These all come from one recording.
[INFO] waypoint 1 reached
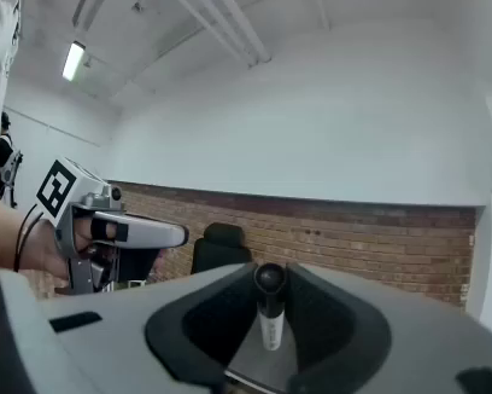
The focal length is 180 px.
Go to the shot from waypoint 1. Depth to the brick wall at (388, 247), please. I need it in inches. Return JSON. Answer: {"answer_in": 36.8}
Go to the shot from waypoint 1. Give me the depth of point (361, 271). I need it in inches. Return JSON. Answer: {"answer_in": 39.8}
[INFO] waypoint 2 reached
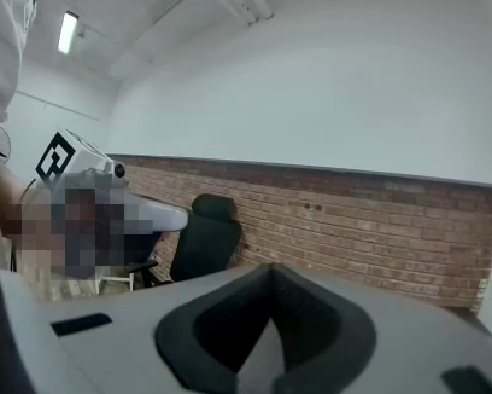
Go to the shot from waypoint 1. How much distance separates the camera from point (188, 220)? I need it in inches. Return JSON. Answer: {"answer_in": 77.5}
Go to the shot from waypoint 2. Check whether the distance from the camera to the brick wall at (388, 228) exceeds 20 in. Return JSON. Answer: {"answer": true}
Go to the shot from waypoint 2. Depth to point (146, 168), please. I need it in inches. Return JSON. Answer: {"answer_in": 90.9}
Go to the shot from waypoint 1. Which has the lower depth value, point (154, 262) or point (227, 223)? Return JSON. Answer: {"answer": "point (154, 262)"}
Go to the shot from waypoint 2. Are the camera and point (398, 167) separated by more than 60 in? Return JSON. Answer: {"answer": false}
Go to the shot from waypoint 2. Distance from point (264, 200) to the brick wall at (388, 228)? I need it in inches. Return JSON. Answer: {"answer_in": 30.9}
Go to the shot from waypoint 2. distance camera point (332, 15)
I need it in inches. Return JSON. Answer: {"answer_in": 34.0}
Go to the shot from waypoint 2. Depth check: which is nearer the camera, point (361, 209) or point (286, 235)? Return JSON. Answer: {"answer": "point (361, 209)"}
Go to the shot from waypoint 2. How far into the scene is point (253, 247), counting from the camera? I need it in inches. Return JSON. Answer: {"answer_in": 50.0}
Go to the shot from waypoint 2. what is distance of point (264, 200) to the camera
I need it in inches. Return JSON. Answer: {"answer_in": 49.0}
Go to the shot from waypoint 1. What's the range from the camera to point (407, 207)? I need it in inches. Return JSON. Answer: {"answer_in": 35.2}
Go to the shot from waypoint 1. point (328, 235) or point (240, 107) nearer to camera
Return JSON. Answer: {"answer": "point (328, 235)"}
